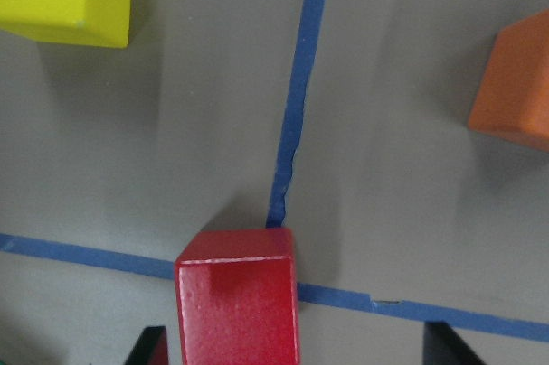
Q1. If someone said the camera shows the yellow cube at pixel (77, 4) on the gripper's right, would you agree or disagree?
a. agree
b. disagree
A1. b

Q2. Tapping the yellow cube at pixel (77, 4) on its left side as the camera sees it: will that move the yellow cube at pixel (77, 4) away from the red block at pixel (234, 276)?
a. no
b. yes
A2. a

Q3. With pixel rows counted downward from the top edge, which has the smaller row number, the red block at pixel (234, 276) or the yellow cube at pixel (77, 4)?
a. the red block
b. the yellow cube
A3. b

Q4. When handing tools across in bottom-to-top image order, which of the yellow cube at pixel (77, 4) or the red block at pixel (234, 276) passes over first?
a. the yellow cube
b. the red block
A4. b

